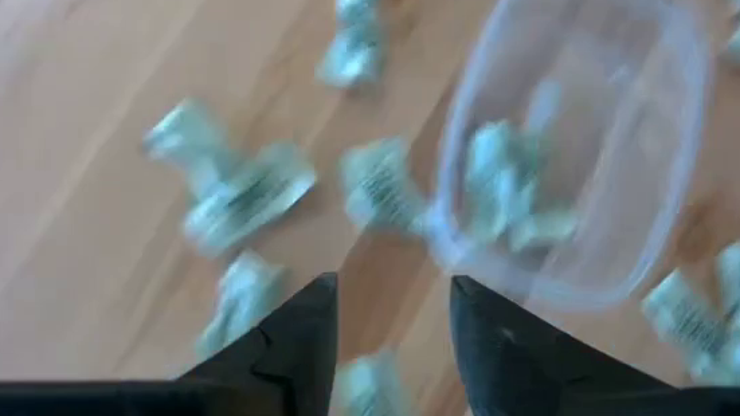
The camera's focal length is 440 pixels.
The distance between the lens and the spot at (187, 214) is 8.3 in.
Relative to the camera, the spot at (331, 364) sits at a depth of 3.6 in.
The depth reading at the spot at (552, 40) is 9.5 in.
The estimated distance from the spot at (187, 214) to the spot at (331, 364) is 5.8 in.
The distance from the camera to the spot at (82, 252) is 8.1 in.
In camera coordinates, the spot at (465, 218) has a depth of 8.6 in.
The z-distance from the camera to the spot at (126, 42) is 8.8 in.
